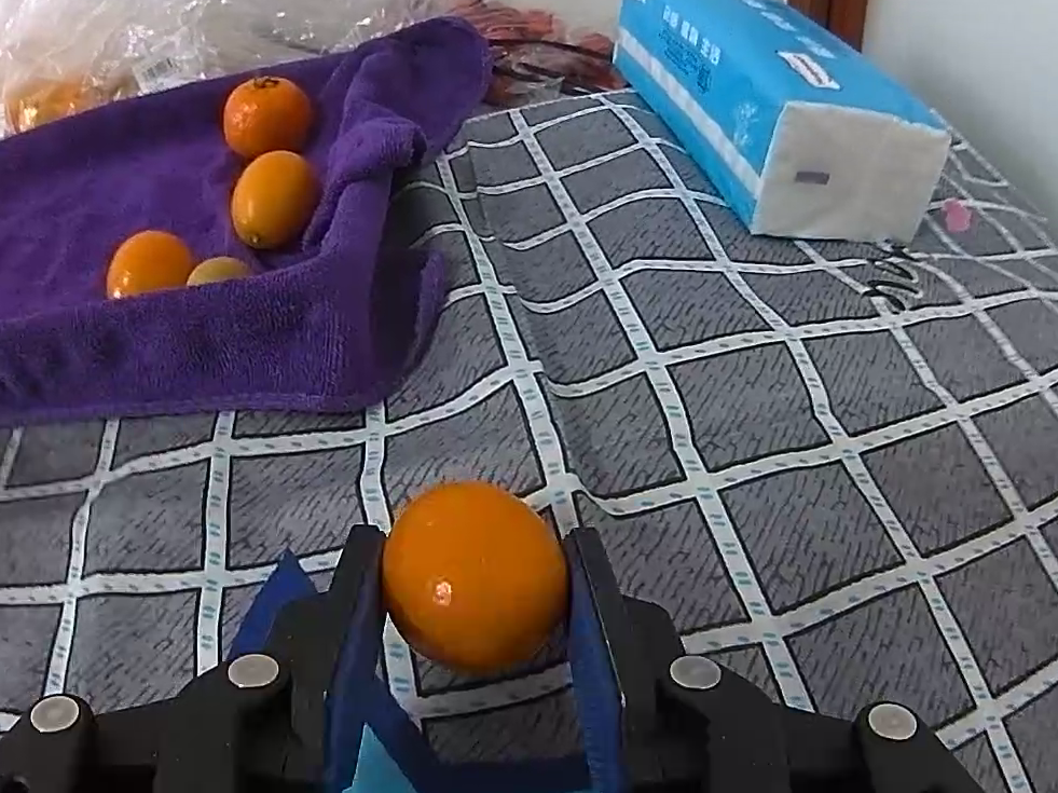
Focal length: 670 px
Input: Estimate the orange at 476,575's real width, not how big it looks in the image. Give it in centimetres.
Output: 3.2cm
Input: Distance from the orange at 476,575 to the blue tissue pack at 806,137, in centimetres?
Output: 17.5cm
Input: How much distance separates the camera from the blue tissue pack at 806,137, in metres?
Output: 0.187m
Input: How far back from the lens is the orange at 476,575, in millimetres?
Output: 100mm
